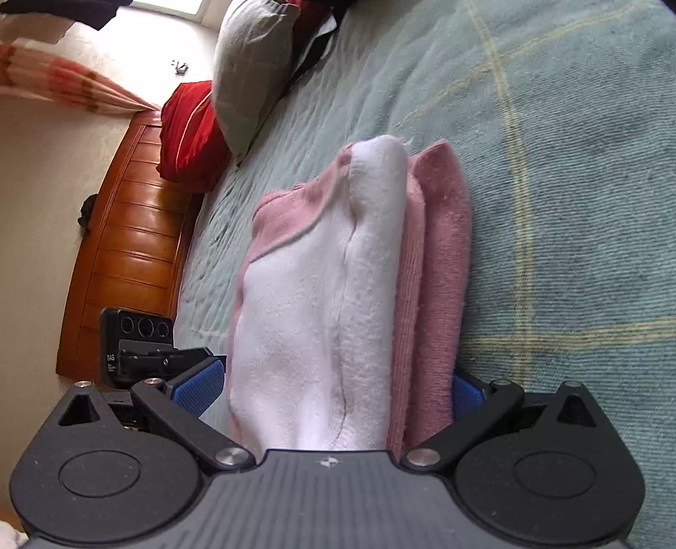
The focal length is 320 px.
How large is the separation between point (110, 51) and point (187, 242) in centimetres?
166.5

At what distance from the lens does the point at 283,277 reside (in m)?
0.212

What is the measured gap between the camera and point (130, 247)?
1281mm

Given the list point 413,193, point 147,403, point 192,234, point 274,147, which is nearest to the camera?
point 147,403

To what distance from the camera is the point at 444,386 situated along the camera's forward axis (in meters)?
0.109

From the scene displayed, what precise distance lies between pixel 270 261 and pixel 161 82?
7.104 ft

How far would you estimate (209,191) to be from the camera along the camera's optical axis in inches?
48.40

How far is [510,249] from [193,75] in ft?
7.858

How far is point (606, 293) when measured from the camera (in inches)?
3.29

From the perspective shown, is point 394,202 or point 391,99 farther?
point 391,99

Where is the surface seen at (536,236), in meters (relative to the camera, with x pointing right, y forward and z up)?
(0.080, 0.112, 0.016)

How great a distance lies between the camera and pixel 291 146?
0.429m

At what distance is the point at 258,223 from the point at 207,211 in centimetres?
95.0

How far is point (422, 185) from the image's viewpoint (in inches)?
5.47

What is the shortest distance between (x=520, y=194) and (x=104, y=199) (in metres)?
1.715

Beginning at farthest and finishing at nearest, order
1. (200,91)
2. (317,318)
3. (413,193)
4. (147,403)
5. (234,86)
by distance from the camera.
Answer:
(200,91), (234,86), (317,318), (413,193), (147,403)

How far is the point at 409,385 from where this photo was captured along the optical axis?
108 millimetres

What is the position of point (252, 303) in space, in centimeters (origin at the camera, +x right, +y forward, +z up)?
(-6.5, 23.9, -2.2)

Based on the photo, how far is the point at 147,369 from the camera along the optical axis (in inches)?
8.78

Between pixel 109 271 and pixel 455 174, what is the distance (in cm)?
153.1

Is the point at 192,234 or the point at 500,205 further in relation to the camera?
the point at 192,234

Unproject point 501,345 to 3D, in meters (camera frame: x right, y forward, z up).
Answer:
(0.066, 0.116, -0.028)

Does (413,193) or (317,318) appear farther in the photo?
(317,318)
